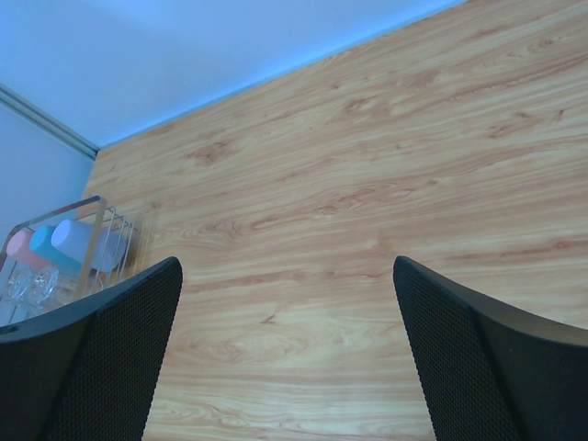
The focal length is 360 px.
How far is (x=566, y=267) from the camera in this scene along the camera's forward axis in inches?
14.26

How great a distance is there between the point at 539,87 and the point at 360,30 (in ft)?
1.12

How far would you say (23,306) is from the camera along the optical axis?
64.4cm

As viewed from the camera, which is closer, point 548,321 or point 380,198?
point 548,321

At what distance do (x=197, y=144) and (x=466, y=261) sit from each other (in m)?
0.58

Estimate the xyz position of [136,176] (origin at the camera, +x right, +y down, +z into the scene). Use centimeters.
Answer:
(-36.3, -9.9, 83.7)

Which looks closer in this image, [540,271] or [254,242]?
[540,271]

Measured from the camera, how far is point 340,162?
0.56 metres

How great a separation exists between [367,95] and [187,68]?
1.346 feet

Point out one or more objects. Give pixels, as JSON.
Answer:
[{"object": "distant rack", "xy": [92, 208]}]

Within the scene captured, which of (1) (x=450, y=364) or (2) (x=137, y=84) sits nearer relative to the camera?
(1) (x=450, y=364)

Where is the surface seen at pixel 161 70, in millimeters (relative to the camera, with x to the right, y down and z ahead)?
(-284, -327, 778)

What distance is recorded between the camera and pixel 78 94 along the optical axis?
848 mm

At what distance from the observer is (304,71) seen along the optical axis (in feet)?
2.32

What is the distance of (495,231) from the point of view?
41.0 centimetres

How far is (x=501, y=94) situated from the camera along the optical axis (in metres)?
0.48

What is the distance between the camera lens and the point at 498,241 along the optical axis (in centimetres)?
40.4

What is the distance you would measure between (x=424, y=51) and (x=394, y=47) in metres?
0.06
